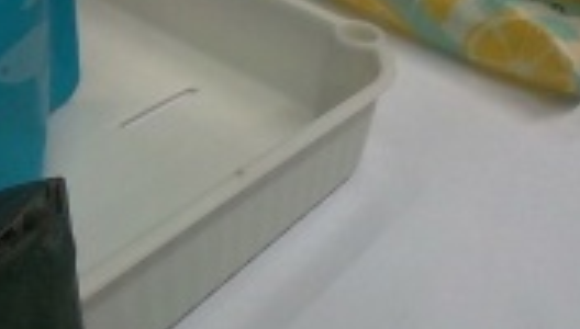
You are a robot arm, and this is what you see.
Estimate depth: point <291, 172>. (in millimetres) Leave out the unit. 192
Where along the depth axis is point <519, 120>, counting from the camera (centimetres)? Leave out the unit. 27.3
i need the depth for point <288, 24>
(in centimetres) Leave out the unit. 24.7
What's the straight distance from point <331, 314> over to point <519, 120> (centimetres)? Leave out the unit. 12.8
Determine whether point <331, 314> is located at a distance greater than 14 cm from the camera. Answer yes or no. yes
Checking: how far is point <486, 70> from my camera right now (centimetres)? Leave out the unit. 29.9
